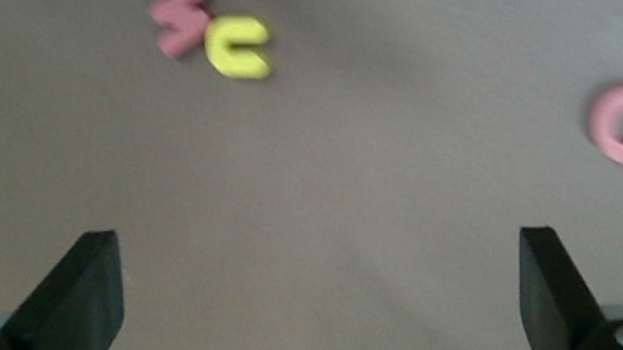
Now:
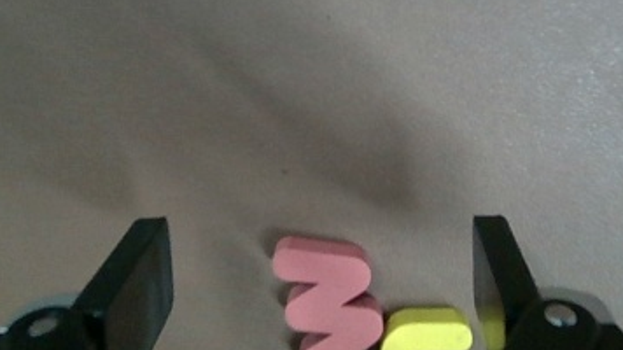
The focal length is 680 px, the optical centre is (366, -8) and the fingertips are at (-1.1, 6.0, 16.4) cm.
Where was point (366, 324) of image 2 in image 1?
[201, 22]
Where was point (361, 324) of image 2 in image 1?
[197, 23]
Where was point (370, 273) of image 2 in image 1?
out of view
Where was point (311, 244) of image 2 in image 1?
out of view
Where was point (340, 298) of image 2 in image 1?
[185, 6]
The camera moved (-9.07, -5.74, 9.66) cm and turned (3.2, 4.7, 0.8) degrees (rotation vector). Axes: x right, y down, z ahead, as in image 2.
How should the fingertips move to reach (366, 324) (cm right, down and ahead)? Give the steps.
Same point in image 1: (201, 22)
Lens distortion: small
Without the rotation = (201, 22) rotated by (-3.2, -4.7, -0.8) degrees = (140, 64)
Shift in y = 64 - 324 = -260 px
Pixels from centre = 64 - (-8) = 72 px
Depth = (focal length · move down - pixels from centre · move ahead) / shift = (680 · (-5.74) - 72 · 9.66) / (-260) = (-3903.2 - 695.52) / (-260) = -4598.72 / (-260) = 17.7 cm
Right of the camera = (x - centre x) · depth / focal length = (366 - 366) · 17.7 / 680 = 0.0 cm
Down from the camera = (y - centre y) · depth / focal length = (324 - (-8)) · 17.7 / 680 = 8.6 cm
Offset = (right, down, depth) - fingertips = (0.0, 8.6, 17.7) - (-1.1, 6.0, 16.4) = (1.1, 2.6, 1.3) cm
Between the fingers? no
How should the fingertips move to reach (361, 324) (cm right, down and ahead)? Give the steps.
Same point in image 1: (197, 23)
Lens distortion: small
Without the rotation = (197, 23) rotated by (-3.2, -4.7, -0.8) degrees = (136, 65)
Shift in y = 65 - 324 = -259 px
Pixels from centre = 65 - (-8) = 73 px
Depth = (focal length · move down - pixels from centre · move ahead) / shift = (680 · (-5.74) - 73 · 9.66) / (-259) = (-3903.2 - 705.18) / (-259) = -4608.38 / (-259) = 17.8 cm
Right of the camera = (x - centre x) · depth / focal length = (361 - 366) · 17.8 / 680 = -0.1 cm
Down from the camera = (y - centre y) · depth / focal length = (324 - (-8)) · 17.8 / 680 = 8.7 cm
Offset = (right, down, depth) - fingertips = (-0.1, 8.7, 17.8) - (-1.1, 6.0, 16.4) = (1.0, 2.7, 1.4) cm
Between the fingers? no
